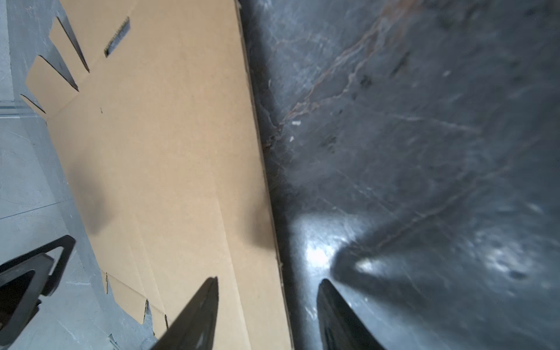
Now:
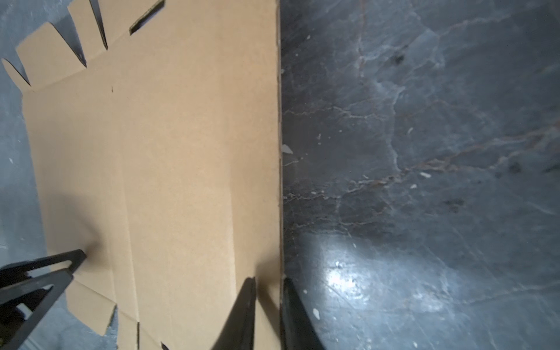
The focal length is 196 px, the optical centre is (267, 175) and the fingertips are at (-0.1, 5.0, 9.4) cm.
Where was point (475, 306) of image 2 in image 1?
[385, 249]
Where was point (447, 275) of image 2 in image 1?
[349, 222]
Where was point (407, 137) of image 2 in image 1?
[269, 91]
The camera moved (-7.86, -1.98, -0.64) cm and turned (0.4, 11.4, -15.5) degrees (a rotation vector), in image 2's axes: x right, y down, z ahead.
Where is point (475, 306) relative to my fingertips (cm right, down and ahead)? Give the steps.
In image 1: (385, 249)
Lens distortion: small
With the camera's turn undone = (385, 249) rotated by (-0.4, -11.4, 15.5) degrees = (316, 266)
Shift in x = 316 - 475 = -159 px
Pixels from centre = 316 - 267 = 49 px
Depth = (focal length × move right - pixels from centre × move ahead) / shift = (196 × (-7.86) - 49 × (-0.64)) / (-159) = (-1540.56 - (-31.36)) / (-159) = -1509.2 / (-159) = 9.5 cm
Right of the camera ≈ 10.1 cm
Down from the camera ≈ 5.9 cm
From the fingertips = (right, down, depth) - fingertips = (10.1, 5.9, 9.5) - (-0.1, 5.0, 9.4) = (10.2, 0.9, 0.1) cm
Between the fingers? no
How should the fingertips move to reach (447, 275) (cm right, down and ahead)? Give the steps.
In image 1: (349, 222)
Lens distortion: small
With the camera's turn undone = (349, 222) rotated by (-0.4, -11.4, 15.5) degrees = (292, 235)
Shift in x = 292 - 447 = -155 px
Pixels from centre = 292 - 267 = 25 px
Depth = (focal length × move right - pixels from centre × move ahead) / shift = (196 × (-7.86) - 25 × (-0.64)) / (-155) = (-1540.56 - (-16)) / (-155) = -1524.56 / (-155) = 9.8 cm
Right of the camera ≈ 9.0 cm
Down from the camera ≈ 4.7 cm
From the fingertips = (right, down, depth) - fingertips = (9.0, 4.7, 9.8) - (-0.1, 5.0, 9.4) = (9.1, -0.3, 0.4) cm
Between the fingers? no
